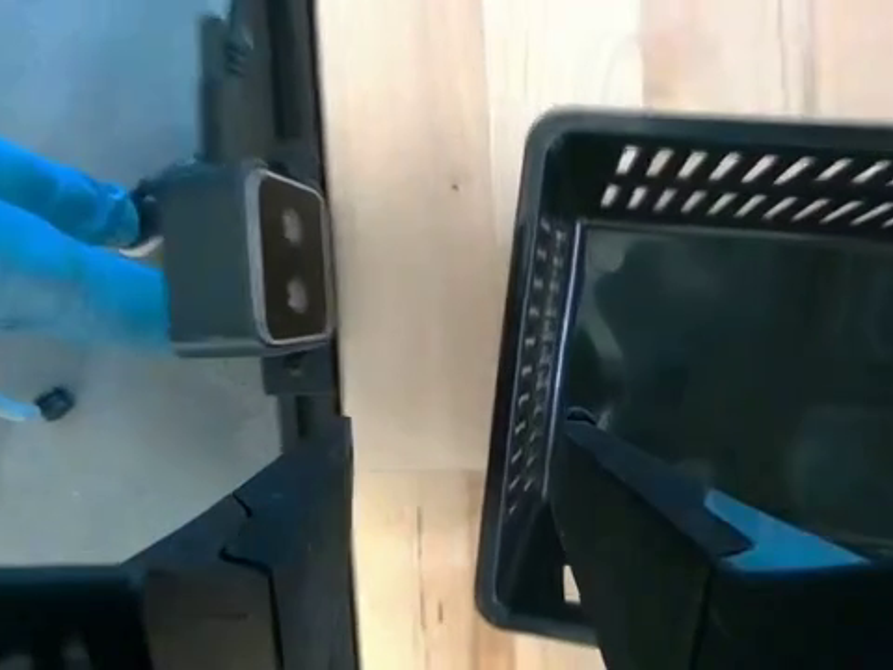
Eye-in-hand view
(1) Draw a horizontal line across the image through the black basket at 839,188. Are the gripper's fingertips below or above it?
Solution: below
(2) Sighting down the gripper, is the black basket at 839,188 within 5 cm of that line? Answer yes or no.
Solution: no
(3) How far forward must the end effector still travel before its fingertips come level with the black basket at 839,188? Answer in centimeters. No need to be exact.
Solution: 4
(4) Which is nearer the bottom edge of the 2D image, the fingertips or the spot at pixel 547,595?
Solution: the spot at pixel 547,595
